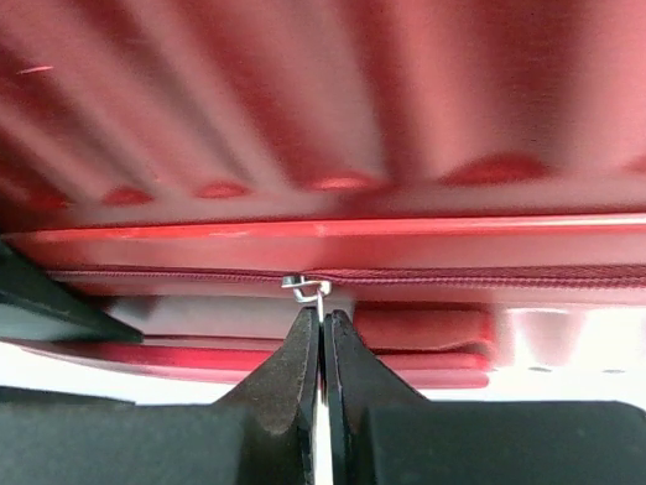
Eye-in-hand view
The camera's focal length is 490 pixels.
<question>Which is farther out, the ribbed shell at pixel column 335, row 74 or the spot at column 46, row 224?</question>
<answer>the spot at column 46, row 224</answer>
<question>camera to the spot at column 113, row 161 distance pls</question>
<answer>11.7 centimetres</answer>
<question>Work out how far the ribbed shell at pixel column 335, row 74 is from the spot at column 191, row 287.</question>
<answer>9.8 centimetres</answer>
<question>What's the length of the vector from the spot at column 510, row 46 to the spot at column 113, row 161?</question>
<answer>9.0 centimetres</answer>
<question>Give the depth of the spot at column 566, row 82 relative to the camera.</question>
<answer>7.6 centimetres</answer>
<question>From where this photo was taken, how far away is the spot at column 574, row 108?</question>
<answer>7.9 centimetres</answer>
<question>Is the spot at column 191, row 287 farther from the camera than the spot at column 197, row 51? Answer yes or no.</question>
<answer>yes</answer>
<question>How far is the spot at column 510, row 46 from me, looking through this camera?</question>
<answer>7.3 centimetres</answer>
